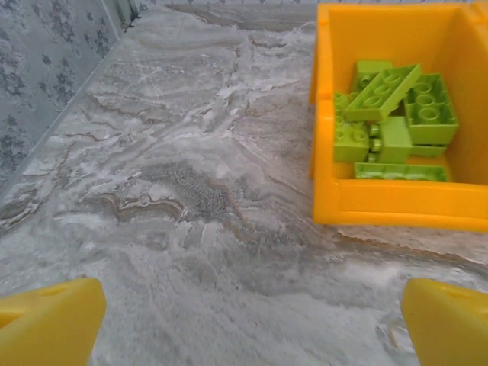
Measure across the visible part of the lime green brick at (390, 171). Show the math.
True size ~ 6.4 cm
Edges: (354, 170), (446, 173)
Size in pixels = sqrt((446 - 354)**2 + (173 - 170)**2) = 92 px
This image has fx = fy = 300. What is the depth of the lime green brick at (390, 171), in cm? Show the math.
Distance from the camera = focal length * true size / size in pixels = 300 * 6.4 / 92 = 20.9 cm
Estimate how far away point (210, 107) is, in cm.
30.2
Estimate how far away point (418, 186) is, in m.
0.17
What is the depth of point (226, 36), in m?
0.39
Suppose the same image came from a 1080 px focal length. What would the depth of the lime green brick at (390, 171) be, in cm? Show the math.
Distance from the camera = focal length * true size / size in pixels = 1080 * 6.4 / 92 = 75.1 cm
